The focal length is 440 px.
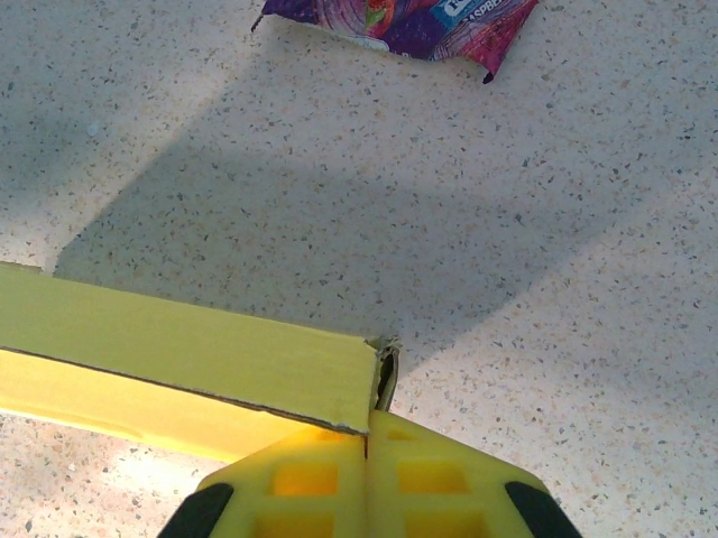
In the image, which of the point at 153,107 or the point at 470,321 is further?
the point at 153,107

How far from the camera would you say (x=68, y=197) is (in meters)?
0.26

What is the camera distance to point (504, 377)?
224mm

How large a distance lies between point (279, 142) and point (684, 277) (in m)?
0.23

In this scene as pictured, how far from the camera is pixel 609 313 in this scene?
0.23 metres

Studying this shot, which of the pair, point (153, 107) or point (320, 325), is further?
point (153, 107)

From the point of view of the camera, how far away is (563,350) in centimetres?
22.4

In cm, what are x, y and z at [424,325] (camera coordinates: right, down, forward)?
(3.4, 2.7, 23.1)

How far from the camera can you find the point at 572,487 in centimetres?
21.4

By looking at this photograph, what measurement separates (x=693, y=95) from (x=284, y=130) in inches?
8.99

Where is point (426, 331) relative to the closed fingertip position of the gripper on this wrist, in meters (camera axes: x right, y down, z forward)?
(0.033, -0.004, 0.137)

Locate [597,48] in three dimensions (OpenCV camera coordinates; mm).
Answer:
(135, -128, 247)

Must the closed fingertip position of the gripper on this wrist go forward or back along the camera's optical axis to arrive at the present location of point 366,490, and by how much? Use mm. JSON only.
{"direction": "back", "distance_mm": 31}

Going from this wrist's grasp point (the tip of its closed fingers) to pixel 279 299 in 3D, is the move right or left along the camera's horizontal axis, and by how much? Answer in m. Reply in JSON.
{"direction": "left", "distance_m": 0.045}

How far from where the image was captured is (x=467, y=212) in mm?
238

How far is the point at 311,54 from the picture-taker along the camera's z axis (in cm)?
25.9

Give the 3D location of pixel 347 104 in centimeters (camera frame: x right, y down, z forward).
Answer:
(-0.8, -9.7, 25.3)

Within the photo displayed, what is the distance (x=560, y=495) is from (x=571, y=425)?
0.113ft

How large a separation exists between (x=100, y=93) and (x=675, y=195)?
1.102ft

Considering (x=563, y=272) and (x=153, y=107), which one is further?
(x=153, y=107)

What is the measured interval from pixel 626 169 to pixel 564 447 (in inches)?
5.92

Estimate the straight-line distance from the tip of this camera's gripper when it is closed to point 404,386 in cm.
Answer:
13.7

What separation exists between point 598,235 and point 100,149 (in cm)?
28.8

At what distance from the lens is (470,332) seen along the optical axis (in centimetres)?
22.9

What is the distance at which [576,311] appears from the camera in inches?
8.91
